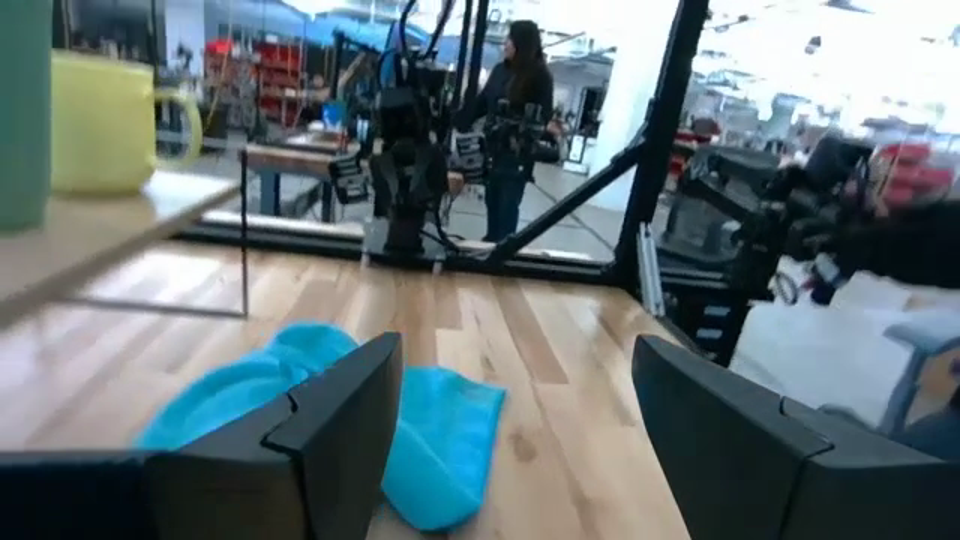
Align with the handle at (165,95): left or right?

left

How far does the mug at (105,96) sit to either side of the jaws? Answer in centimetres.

left by 26.9 cm

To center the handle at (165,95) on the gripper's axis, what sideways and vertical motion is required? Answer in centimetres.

left by 25.3 cm / up by 5.8 cm

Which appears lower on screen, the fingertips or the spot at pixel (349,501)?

the spot at pixel (349,501)

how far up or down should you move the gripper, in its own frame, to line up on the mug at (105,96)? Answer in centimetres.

up by 5.7 cm

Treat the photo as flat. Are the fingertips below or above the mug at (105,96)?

below

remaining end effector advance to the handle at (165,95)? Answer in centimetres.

29.2 cm

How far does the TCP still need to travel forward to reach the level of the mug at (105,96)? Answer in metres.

0.252 m

